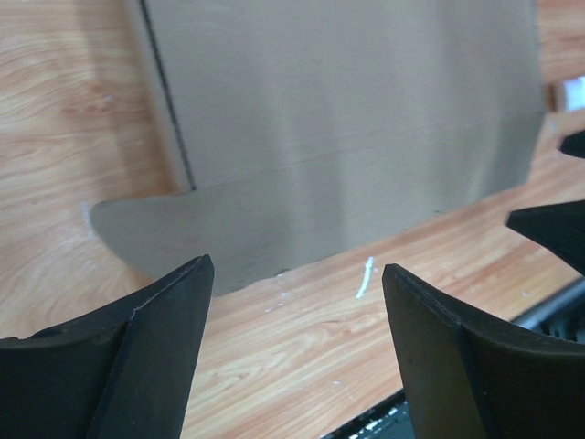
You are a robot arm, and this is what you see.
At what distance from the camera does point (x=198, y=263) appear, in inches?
5.3 in
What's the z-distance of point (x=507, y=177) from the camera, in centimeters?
26.4 cm
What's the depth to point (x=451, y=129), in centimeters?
22.2 cm
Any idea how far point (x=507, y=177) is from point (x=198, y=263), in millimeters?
238 mm
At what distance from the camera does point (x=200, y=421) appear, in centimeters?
23.6 cm
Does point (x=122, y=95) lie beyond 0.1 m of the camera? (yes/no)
yes
